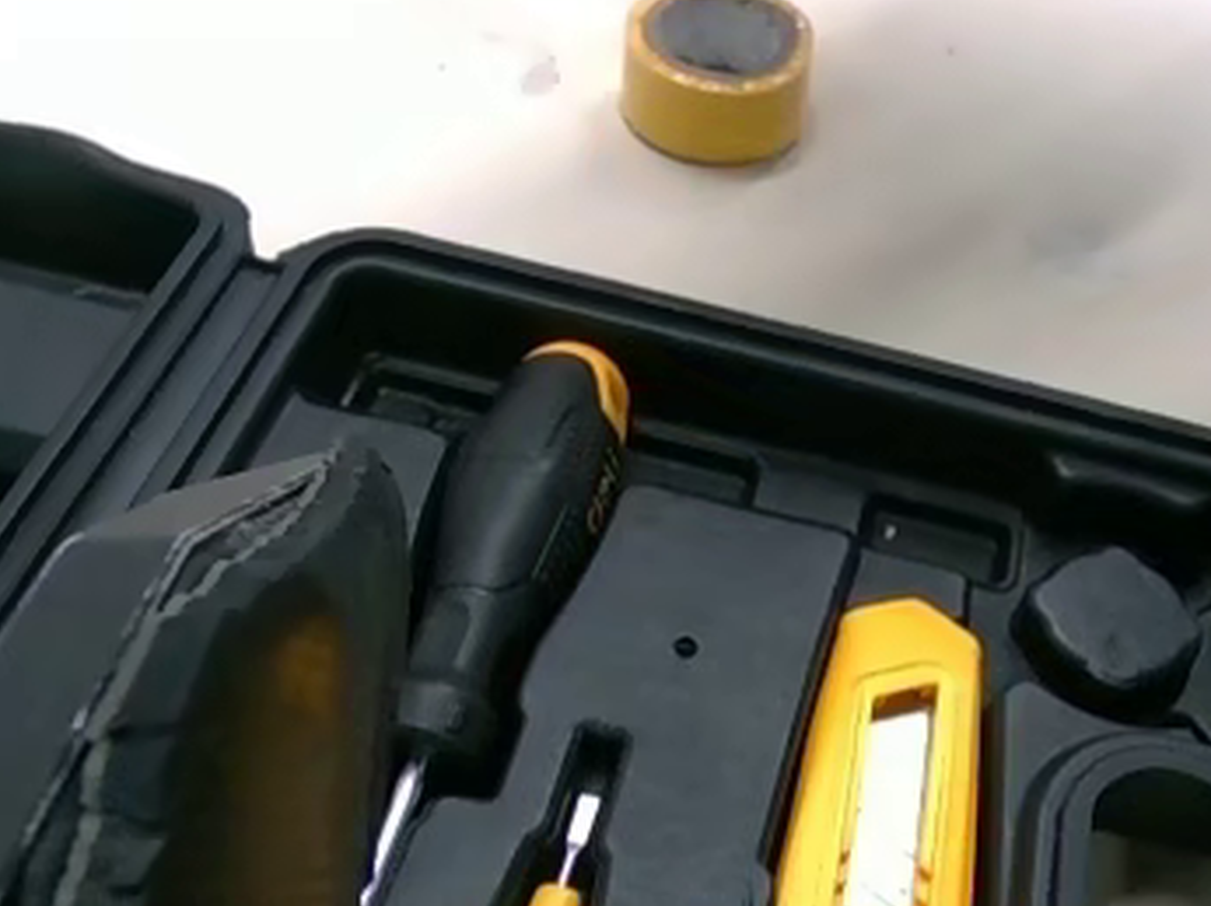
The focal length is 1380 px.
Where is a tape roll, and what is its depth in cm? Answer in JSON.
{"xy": [712, 54], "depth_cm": 33.8}
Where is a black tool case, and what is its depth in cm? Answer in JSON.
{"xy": [96, 344], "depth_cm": 22.2}
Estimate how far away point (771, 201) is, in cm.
34.0
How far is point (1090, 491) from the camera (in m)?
0.245
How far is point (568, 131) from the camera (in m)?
0.350
